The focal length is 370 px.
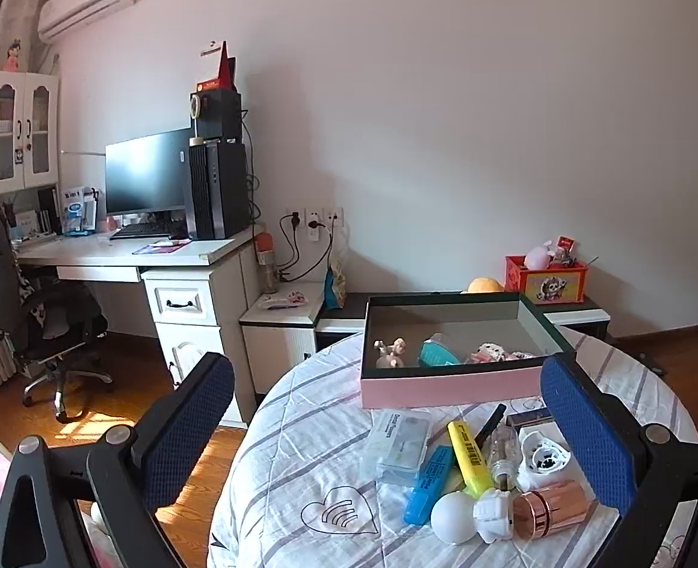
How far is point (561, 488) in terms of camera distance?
245 mm

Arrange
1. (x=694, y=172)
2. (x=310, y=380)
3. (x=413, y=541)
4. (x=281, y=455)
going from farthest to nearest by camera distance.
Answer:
(x=694, y=172), (x=310, y=380), (x=281, y=455), (x=413, y=541)

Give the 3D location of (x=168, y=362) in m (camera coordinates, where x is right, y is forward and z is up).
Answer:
(-0.720, 1.330, -0.323)

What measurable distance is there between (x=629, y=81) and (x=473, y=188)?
1041mm

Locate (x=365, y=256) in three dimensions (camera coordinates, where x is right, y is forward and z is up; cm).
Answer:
(7.4, 165.8, 12.1)

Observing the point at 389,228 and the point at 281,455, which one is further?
the point at 389,228

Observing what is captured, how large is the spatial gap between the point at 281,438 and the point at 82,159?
86.42 inches

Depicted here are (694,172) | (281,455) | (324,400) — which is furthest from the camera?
(694,172)

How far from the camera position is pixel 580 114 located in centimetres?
133.3

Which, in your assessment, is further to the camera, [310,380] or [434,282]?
[434,282]

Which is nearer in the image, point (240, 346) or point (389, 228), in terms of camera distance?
point (240, 346)

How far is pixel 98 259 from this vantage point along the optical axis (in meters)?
1.22

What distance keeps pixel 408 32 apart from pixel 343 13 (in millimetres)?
309

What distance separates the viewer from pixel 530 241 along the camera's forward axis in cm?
154.5

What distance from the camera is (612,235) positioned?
4.852 feet

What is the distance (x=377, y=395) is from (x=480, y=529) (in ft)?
0.74

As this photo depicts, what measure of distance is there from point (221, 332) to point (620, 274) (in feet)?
6.11

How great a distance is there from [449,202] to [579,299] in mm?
721

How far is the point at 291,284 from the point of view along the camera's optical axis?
1677 millimetres

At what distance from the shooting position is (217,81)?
1233mm

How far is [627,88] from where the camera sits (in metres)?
1.24

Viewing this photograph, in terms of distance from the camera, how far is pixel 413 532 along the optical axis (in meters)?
0.27

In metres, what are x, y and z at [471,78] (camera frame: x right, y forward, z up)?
(0.519, 1.362, 0.883)
